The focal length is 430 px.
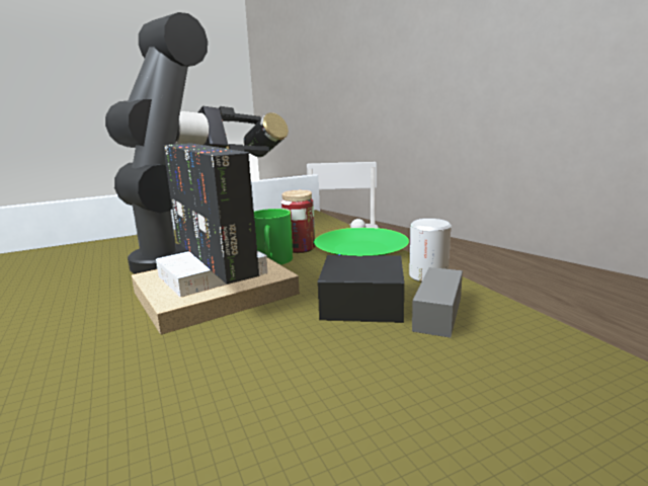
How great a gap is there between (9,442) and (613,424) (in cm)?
63.1

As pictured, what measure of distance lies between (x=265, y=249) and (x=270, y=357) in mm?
333

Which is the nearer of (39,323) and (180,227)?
(39,323)

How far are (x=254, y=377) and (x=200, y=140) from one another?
613mm

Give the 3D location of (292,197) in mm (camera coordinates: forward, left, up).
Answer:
(970, 72, 102)

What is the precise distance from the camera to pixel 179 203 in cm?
80.0

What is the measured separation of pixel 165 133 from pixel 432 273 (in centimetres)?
59.4

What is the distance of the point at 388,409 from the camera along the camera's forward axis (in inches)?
18.93

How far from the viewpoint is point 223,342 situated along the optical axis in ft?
2.073

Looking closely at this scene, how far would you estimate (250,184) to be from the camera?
2.087ft

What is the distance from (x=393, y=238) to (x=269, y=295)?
40.9 cm

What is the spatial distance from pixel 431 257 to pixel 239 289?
0.353 metres

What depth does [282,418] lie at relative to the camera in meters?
0.472

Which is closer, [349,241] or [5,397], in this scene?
[5,397]

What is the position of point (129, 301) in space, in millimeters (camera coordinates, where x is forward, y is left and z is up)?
(784, 356, -106)

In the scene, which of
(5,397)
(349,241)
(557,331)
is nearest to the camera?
(5,397)

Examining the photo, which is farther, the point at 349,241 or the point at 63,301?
the point at 349,241

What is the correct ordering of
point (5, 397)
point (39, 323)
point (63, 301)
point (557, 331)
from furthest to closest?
point (63, 301)
point (39, 323)
point (557, 331)
point (5, 397)

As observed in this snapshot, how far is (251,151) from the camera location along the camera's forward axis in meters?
1.065

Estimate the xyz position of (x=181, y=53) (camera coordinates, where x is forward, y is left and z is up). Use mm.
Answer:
(852, 282, 376)

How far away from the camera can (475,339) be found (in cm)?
61.6

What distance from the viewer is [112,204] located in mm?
1173

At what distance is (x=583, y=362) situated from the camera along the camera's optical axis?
1.814ft
